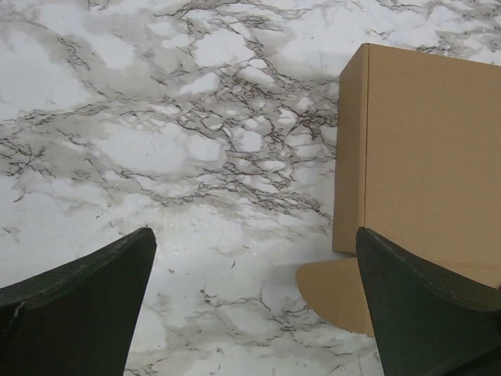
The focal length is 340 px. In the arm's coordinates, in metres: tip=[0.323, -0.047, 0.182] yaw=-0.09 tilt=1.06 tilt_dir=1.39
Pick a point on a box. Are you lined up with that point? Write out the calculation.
Box: at (466, 178)
Going straight down, the gripper lands at: (234, 245)
Gap right in the image ≈ 0.195 m
Gap up in the image ≈ 0.054 m
Image right, in the arm's axes = (cos(yaw), sin(yaw)) = (cos(-0.09), sin(-0.09)) = (0.996, -0.090)
Image up, in the arm's axes = (-sin(yaw), cos(yaw)) = (0.090, 0.996)
Move = gap right × image right + gap up × image up = 0.195 × (0.996, -0.090) + 0.054 × (0.090, 0.996) = (0.199, 0.036) m
Target = tip + move = (0.323, -0.047) + (0.199, 0.036) = (0.522, -0.011) m
Length of the move = √(0.199² + 0.036²) = 0.202 m
Lined up (within 0.02 m)? 0.202 ≥ 0.02, so no
